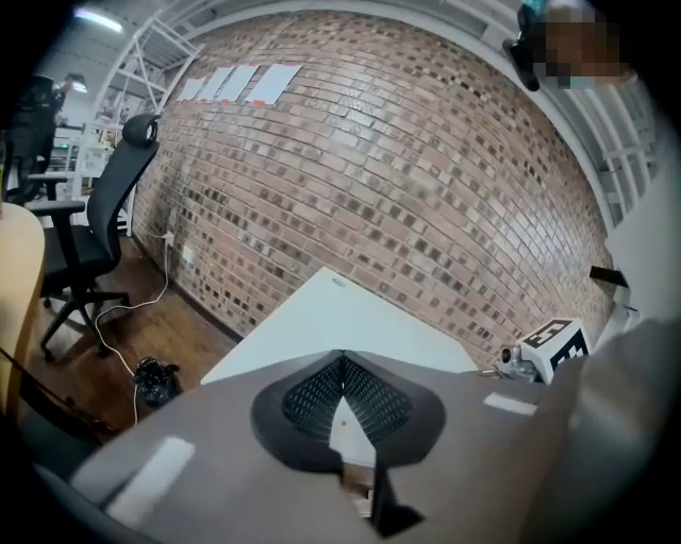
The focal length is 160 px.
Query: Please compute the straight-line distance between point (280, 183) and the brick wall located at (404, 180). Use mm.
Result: 533
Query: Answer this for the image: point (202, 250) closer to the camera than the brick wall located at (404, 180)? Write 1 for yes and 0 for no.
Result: 0
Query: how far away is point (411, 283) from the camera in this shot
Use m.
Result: 0.669
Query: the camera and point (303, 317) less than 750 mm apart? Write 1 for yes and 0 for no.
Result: 1
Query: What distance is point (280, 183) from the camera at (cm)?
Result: 63.9
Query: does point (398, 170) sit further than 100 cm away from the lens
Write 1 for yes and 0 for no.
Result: 0
